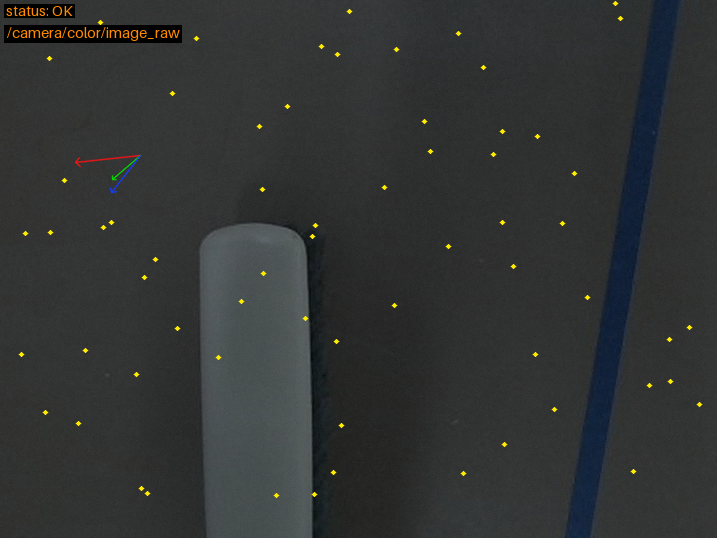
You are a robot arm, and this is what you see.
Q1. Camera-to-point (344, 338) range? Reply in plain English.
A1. Looking through the camera, point (344, 338) is about 0.306 meters away.

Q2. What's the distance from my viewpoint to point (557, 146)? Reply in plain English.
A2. The camera is separated from point (557, 146) by 0.296 meters.

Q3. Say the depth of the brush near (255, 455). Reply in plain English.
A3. Seen from the camera, the brush near (255, 455) lies at a depth of 0.268 meters.

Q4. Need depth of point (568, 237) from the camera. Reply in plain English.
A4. The estimated depth of point (568, 237) from the camera is 0.295 meters.

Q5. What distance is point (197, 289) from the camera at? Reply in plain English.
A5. The distance between the lens and point (197, 289) is 0.313 meters.

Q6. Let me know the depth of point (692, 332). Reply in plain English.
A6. The estimated depth of point (692, 332) from the camera is 0.290 meters.

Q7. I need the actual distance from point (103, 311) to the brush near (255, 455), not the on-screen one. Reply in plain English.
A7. The real-world distance between point (103, 311) and the brush near (255, 455) is approximately 0.101 meters.

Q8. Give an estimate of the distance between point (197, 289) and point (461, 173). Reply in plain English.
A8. Point (197, 289) and point (461, 173) are 0.120 meters apart.

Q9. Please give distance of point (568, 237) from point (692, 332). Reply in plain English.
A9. Point (568, 237) and point (692, 332) are 0.061 meters apart.

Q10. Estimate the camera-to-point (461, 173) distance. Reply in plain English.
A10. Seen from the camera, point (461, 173) lies at a depth of 0.300 meters.

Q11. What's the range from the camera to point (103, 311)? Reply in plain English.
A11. From where the picture was taken, point (103, 311) is about 0.319 meters away.

